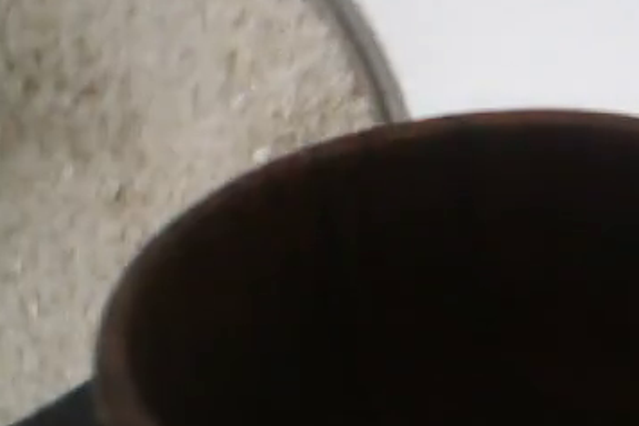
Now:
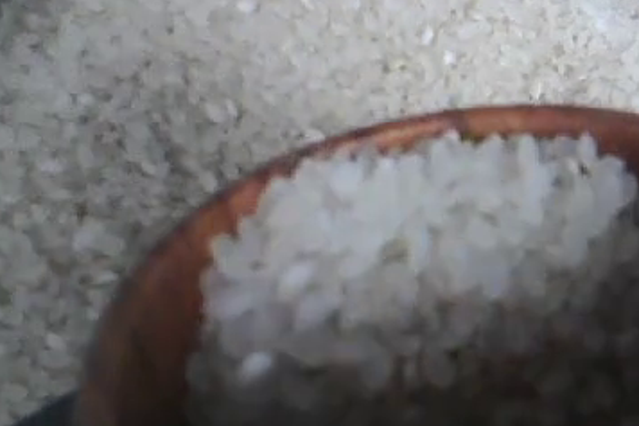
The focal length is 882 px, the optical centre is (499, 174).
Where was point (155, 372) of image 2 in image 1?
on the gripper
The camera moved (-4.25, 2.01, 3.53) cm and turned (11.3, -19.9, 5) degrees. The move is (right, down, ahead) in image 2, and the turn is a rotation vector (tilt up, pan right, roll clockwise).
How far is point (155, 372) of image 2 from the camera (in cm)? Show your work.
Same point in image 1: it moves with the camera, so can't triangulate
Depth ≈ 8.8 cm
